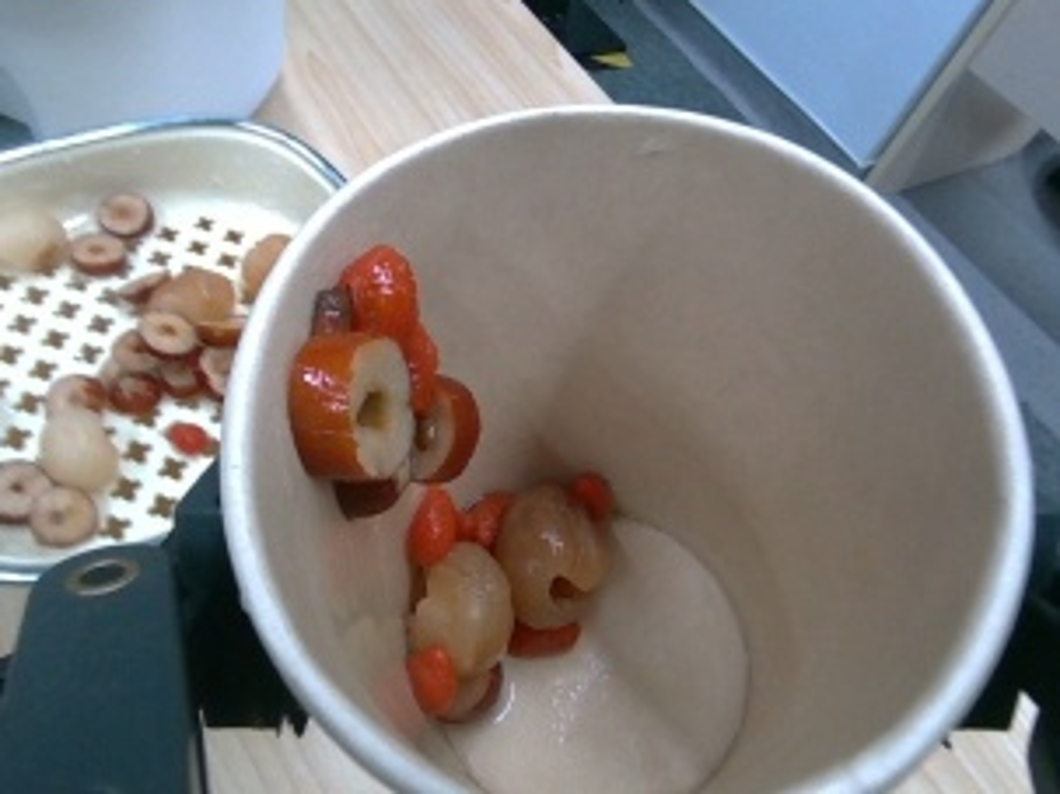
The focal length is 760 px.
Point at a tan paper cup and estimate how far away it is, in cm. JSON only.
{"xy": [704, 327], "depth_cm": 11.8}
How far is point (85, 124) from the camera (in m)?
0.364
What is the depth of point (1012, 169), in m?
1.758
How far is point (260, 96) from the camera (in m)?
0.443
